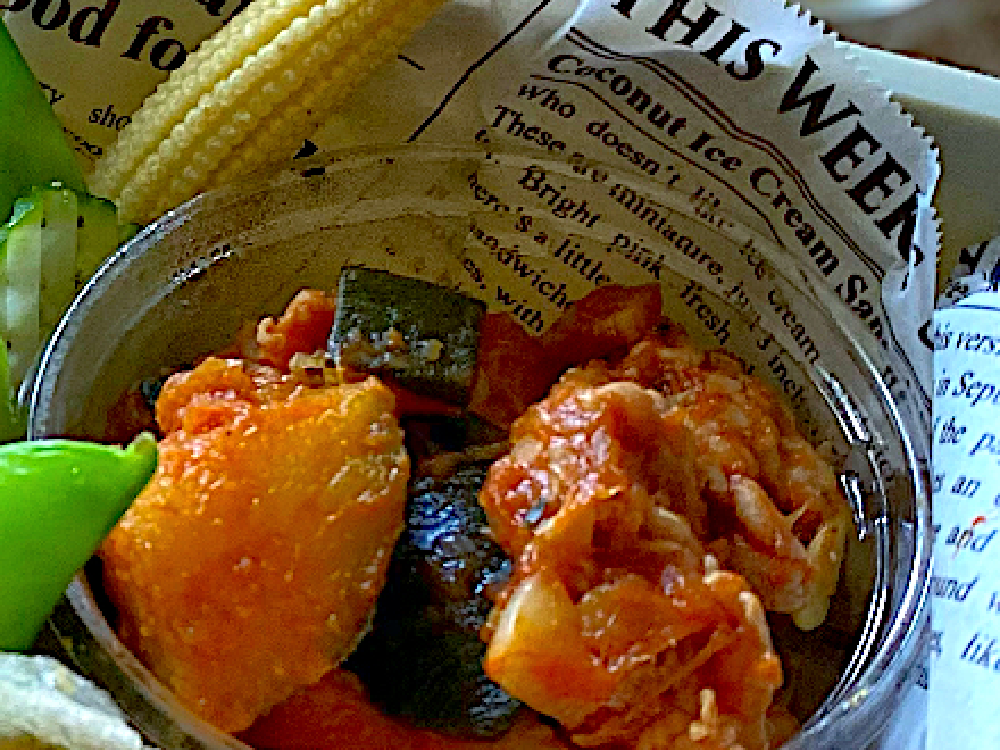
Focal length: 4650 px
**Question:** What is the true 3D distance from the clear plastic cup seen at <430, 242> to the spot at <278, 410>? I need it in centimeters. Return JSON.
**Answer:** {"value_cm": 3.2}

**Question:** I'm checking: the clear plastic cup further than 17 cm from the camera? Return JSON.
**Answer:** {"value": true}

**Question:** depth of the spot at <596, 551>
I need it in centimeters. Return JSON.
**Answer:** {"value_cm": 32.9}

**Question:** Can you measure the spot at <596, 551> to the spot at <235, 314>? I need it in centimeters. Return JSON.
**Answer:** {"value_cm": 4.4}

**Question:** distance camera the spot at <235, 314>
I need it in centimeters. Return JSON.
**Answer:** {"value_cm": 36.3}

**Question:** From the camera, how far is the spot at <278, 410>? I need it in centimeters. Return JSON.
**Answer:** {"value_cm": 33.8}

**Question:** So how far away from us is the spot at <437, 535> in this picture? I need it in centimeters. Return JSON.
**Answer:** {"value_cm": 33.9}

